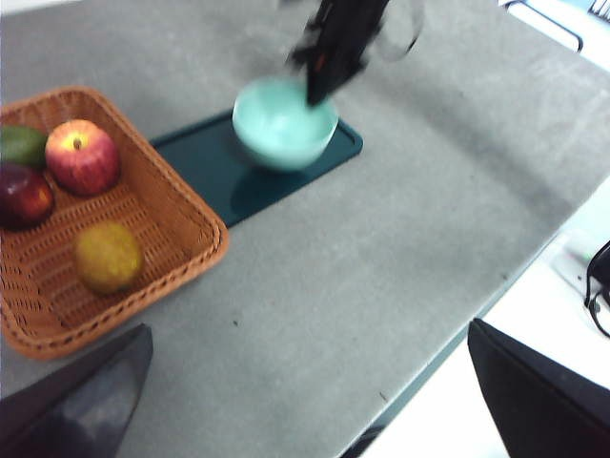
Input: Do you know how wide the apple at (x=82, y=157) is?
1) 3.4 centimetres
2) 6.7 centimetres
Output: 2) 6.7 centimetres
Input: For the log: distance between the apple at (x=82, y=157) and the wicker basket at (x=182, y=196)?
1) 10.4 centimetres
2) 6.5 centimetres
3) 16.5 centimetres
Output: 1) 10.4 centimetres
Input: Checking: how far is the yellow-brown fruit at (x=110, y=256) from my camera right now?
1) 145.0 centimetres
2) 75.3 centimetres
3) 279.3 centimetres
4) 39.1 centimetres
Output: 4) 39.1 centimetres
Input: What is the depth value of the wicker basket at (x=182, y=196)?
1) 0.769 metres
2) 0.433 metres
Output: 2) 0.433 metres
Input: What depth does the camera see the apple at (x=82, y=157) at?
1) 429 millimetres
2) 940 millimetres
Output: 1) 429 millimetres
